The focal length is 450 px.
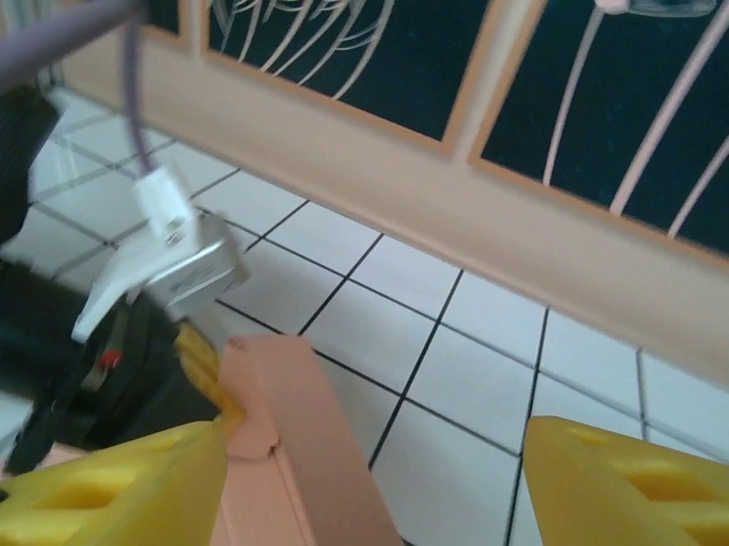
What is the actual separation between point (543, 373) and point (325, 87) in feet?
1.240

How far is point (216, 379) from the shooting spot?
246 millimetres

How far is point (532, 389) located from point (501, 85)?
284 mm

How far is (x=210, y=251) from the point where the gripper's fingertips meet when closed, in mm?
126

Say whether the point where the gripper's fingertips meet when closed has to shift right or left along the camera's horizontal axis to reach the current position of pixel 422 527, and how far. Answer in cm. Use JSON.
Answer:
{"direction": "right", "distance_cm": 3.5}

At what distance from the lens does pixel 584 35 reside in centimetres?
38.0

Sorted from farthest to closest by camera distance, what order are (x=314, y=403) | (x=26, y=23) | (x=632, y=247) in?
(x=26, y=23), (x=632, y=247), (x=314, y=403)

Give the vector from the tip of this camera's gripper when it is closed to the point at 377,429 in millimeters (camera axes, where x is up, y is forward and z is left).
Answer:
(-77, 237, -8)

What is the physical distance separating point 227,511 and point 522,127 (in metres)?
0.407

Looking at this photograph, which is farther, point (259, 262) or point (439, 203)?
point (439, 203)

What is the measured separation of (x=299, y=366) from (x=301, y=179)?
0.384 metres

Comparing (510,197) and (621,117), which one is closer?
(621,117)

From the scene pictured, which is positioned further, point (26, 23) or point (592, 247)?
point (26, 23)

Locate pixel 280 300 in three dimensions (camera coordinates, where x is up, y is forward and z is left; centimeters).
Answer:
(-2.1, 40.6, 7.5)

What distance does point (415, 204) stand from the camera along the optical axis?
528 millimetres

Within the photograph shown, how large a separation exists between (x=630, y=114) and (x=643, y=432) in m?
0.279

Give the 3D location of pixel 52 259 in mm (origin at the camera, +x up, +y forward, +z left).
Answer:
(15, 381, 266)

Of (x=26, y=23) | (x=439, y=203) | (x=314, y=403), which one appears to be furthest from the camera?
(x=26, y=23)

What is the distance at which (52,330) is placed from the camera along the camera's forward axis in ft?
0.630

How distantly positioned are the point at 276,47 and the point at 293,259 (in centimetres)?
24.7

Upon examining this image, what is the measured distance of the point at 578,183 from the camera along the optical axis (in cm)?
44.3

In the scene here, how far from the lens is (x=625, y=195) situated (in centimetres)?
43.0

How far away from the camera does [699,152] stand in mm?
388

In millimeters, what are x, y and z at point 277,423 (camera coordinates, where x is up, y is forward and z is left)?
(-65, 200, 39)

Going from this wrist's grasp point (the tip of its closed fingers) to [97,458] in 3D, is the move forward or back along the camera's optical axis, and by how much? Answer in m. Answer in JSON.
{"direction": "back", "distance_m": 0.019}

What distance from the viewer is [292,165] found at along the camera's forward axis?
22.45 inches

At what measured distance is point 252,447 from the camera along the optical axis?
23.7cm
